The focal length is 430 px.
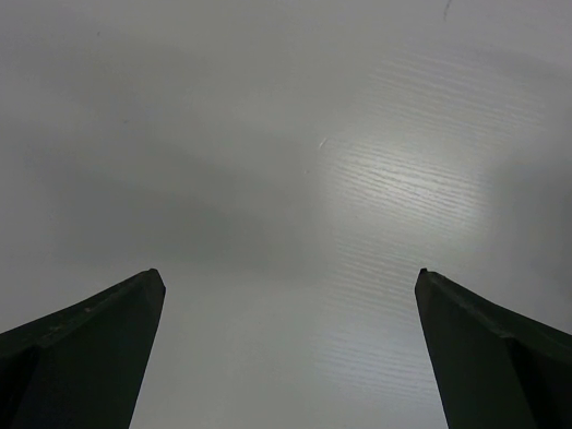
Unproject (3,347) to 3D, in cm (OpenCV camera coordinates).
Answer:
(-5.5, 2.6, 8.4)

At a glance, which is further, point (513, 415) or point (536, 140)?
point (536, 140)

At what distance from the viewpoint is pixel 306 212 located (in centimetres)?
28.2

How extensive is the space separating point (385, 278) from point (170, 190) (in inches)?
6.10

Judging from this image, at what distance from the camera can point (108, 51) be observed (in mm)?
266

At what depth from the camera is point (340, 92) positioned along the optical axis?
270 mm

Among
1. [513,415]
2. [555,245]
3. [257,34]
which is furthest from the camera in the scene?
[555,245]

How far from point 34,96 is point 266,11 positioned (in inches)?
5.99

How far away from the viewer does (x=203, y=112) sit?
0.893 feet

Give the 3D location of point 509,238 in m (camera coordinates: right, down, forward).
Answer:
(0.154, 0.017, 0.285)

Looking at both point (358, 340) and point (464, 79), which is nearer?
point (464, 79)

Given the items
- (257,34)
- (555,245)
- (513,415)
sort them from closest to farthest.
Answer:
(513,415) < (257,34) < (555,245)

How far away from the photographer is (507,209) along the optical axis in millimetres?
282

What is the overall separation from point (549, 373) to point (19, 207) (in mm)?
306

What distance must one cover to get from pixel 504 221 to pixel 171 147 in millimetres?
226

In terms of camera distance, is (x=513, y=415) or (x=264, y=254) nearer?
(x=513, y=415)

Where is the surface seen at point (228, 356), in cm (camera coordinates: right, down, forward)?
(-4.0, 9.9, 29.8)

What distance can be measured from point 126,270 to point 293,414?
15.6cm

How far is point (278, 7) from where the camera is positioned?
0.262 metres

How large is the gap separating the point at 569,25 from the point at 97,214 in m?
0.325

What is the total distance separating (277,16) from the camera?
26.3 cm

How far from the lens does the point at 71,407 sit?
0.093 metres

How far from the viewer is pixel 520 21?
26.3cm
